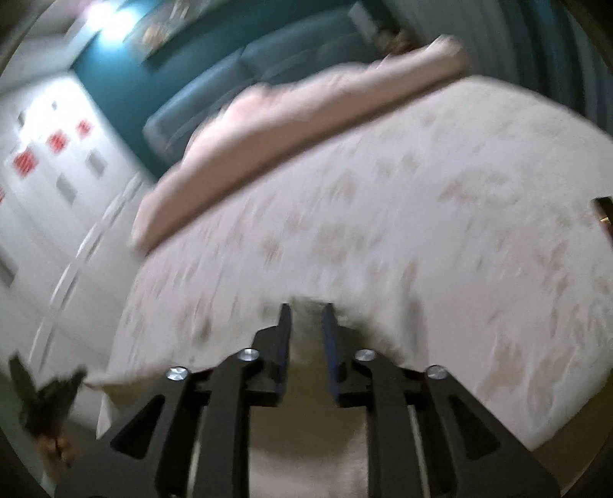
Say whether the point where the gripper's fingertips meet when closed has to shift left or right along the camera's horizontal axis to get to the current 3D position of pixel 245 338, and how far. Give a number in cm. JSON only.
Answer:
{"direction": "left", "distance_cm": 9.3}

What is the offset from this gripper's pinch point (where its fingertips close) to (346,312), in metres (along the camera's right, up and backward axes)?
(0.052, -0.044, -0.160)

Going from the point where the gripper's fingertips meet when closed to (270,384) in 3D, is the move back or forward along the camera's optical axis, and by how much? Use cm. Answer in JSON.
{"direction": "back", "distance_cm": 5.8}

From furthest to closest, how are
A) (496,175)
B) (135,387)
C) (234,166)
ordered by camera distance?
(234,166) → (135,387) → (496,175)

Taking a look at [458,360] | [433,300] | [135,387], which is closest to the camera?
[458,360]

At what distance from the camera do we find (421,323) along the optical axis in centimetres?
22.9

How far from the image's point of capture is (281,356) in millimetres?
82

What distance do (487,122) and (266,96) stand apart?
3.375 ft

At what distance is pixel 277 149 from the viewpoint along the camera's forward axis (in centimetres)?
76.6

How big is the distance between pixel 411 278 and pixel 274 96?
3.686 ft

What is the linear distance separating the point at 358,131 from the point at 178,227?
767 mm

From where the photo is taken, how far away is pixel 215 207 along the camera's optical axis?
2.584 feet

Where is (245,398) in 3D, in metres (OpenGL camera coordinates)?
(-0.018, -0.046, -0.061)

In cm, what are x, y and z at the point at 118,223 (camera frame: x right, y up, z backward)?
(-144.0, 19.9, -140.5)

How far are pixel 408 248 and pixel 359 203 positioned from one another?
0.489 feet

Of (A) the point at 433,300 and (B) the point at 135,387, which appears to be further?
(B) the point at 135,387

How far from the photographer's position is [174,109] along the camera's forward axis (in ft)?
4.552

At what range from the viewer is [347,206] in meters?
0.430

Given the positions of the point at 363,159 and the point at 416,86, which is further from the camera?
the point at 416,86

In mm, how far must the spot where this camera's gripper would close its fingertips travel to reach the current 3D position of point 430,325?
172

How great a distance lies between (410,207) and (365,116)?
529mm

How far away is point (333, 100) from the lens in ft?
2.189

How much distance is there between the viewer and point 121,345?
0.514 m

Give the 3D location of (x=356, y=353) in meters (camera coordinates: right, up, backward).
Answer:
(0.020, -0.039, -0.082)

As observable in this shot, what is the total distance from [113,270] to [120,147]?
1.213 metres

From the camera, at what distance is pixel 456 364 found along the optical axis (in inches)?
7.08
